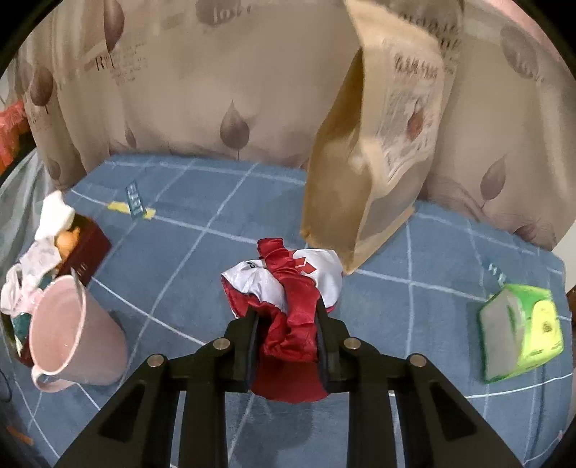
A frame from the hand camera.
### Distance of the spot at pixel (x=426, y=125) from the lens (cm)?
The camera is separated from the spot at pixel (x=426, y=125) by 17.6 cm.

### Please tell me whether the spot at pixel (x=124, y=269) or the spot at pixel (x=198, y=187) is farther from the camera.
Comparing how far the spot at pixel (x=124, y=269) and the spot at pixel (x=198, y=187) are from the camera, the farther is the spot at pixel (x=198, y=187).

### Quick one: depth of the spot at pixel (x=241, y=160) (cm)?
The camera is separated from the spot at pixel (x=241, y=160) by 37.7 cm.

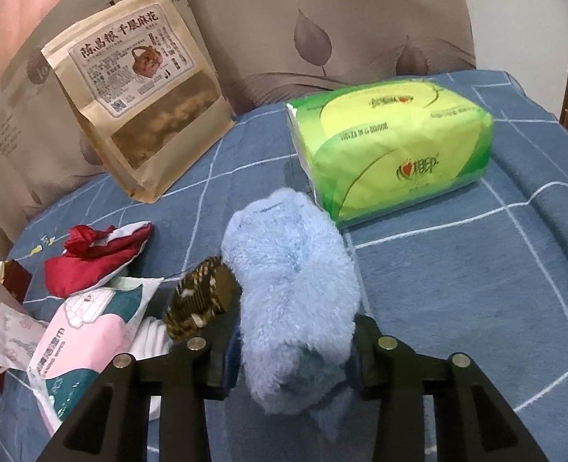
### Distance of the spot at pixel (x=421, y=138) from the lens (cm)?
The camera is separated from the spot at pixel (x=421, y=138) by 12.7 cm.

### Please tell me whether the spot at pixel (x=161, y=169) or the spot at pixel (x=291, y=440) is farther from the camera.
Comparing how far the spot at pixel (x=161, y=169) and the spot at pixel (x=291, y=440) are from the camera, the farther is the spot at pixel (x=161, y=169).

### Quick one: depth of the spot at pixel (x=154, y=134) (cm)?
The camera is separated from the spot at pixel (x=154, y=134) by 24.9 cm.

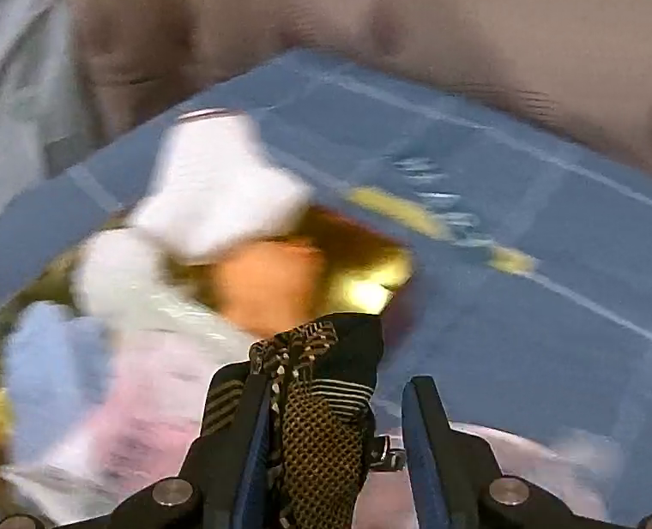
### Distance of the spot at pixel (x=504, y=88) from the lens (cm)?
The camera is separated from the spot at pixel (x=504, y=88) by 42.9 cm.

### Please tell me whether the spot at pixel (x=228, y=159) or the spot at pixel (x=301, y=443) is farther from the camera.
Comparing how far the spot at pixel (x=228, y=159) and the spot at pixel (x=301, y=443) are from the camera, the farther is the spot at pixel (x=228, y=159).

### Quick one: depth of the spot at pixel (x=399, y=397) (cm)?
The camera is separated from the spot at pixel (x=399, y=397) by 27.0 cm.

